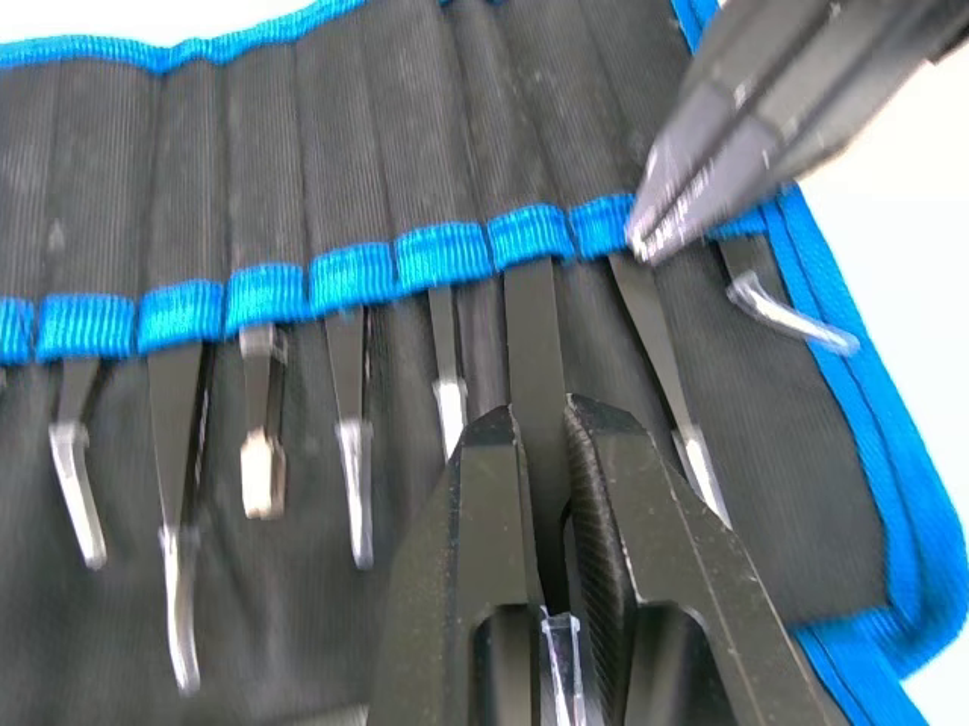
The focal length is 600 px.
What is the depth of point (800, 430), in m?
0.11
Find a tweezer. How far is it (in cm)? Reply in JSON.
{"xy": [789, 76], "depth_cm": 10.1}
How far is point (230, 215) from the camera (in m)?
0.13
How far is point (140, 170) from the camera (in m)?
0.14
